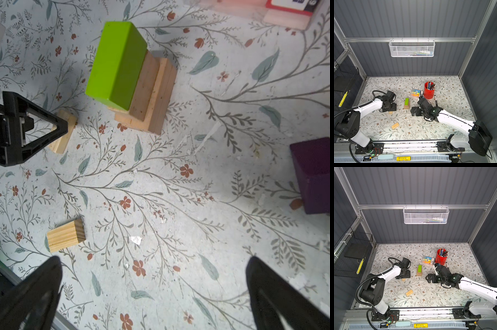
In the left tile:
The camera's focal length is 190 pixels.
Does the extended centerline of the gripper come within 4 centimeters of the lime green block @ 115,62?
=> no
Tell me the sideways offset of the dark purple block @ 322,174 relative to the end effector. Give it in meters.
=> right by 0.122 meters
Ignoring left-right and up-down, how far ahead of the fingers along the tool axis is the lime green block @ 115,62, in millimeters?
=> ~105 millimeters
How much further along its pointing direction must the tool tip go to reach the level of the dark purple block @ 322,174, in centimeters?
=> ~5.1 centimeters
